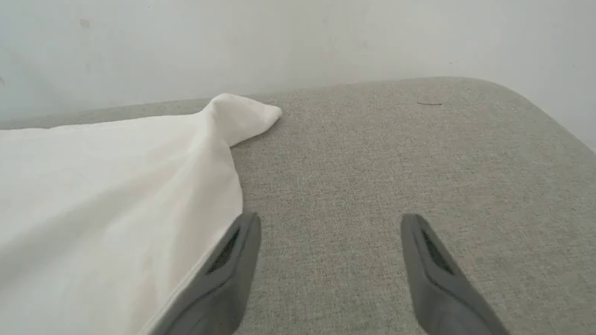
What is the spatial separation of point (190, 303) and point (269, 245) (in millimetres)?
111

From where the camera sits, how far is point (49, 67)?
1.508 feet

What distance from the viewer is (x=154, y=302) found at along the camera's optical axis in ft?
0.515

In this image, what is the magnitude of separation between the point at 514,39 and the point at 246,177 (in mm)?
430

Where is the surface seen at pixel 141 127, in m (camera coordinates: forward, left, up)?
(0.297, 0.121, 0.031)

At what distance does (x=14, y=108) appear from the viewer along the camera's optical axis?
1.613ft

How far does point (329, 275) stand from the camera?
16.9cm

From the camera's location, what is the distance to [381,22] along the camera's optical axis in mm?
442

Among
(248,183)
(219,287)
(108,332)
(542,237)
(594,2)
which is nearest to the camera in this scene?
(219,287)

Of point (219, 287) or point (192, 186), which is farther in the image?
point (192, 186)

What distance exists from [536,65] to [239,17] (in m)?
0.406

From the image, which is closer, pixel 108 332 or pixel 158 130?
pixel 108 332

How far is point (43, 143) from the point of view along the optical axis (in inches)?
11.24

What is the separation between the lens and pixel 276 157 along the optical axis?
251 mm

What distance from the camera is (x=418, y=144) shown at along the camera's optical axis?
25.9cm

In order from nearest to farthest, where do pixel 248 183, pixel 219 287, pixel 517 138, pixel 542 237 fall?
pixel 219 287 < pixel 542 237 < pixel 248 183 < pixel 517 138

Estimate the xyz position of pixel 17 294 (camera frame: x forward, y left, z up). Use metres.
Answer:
(0.169, 0.124, -0.056)

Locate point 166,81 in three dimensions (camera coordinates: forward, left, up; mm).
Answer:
(478, 164, 108)

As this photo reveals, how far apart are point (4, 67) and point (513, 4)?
61.8 centimetres

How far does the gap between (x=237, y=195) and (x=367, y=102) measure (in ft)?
0.541

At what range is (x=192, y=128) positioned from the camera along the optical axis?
0.936 ft

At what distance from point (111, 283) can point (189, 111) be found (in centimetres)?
18.9
